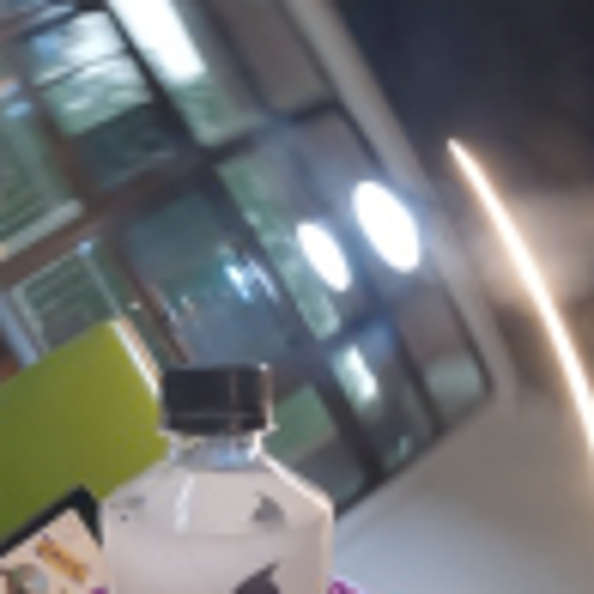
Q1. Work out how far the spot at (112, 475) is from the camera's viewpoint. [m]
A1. ~0.996 metres

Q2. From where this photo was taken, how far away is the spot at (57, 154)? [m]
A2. ~2.532 metres

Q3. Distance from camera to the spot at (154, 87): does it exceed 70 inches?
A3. Yes

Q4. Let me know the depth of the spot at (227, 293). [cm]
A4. ~286.6 centimetres

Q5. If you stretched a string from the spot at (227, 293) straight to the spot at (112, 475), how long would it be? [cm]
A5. ~190.9 centimetres

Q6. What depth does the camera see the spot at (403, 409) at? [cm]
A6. ~326.1 centimetres

